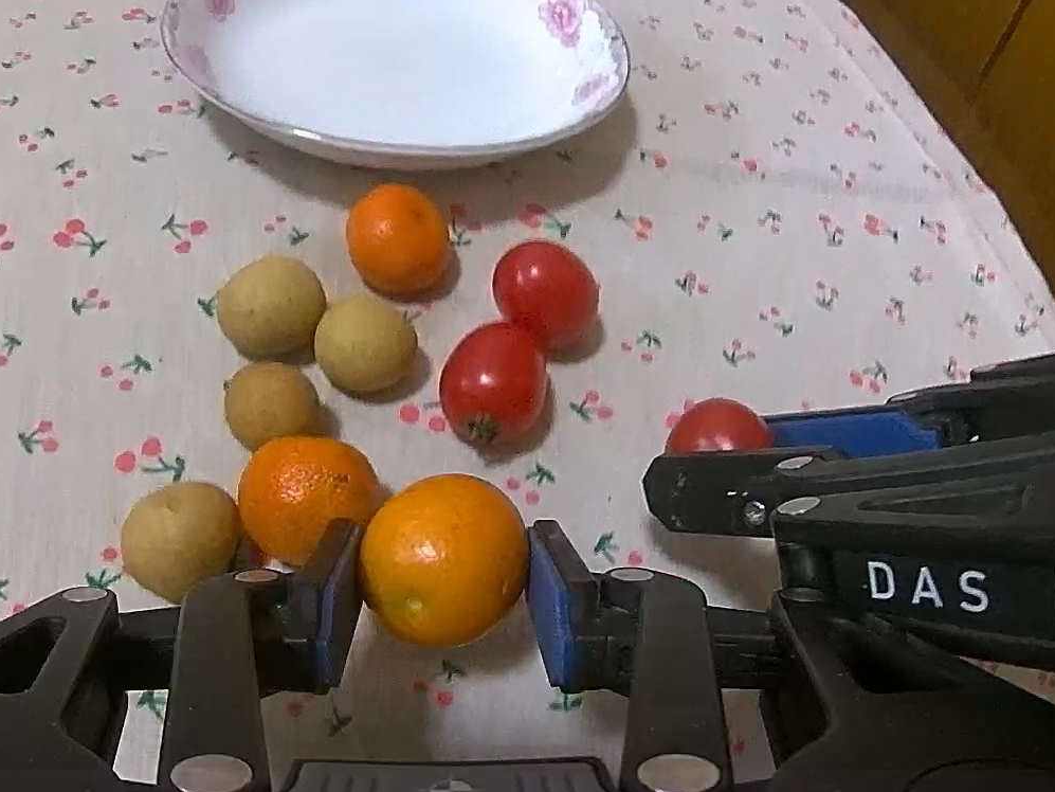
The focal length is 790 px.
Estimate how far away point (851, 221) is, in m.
0.311
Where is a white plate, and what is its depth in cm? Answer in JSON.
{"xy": [396, 47], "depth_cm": 32.4}
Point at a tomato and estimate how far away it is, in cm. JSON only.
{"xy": [543, 286], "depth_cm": 22.3}
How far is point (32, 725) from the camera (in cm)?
6.3
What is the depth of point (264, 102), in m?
0.283
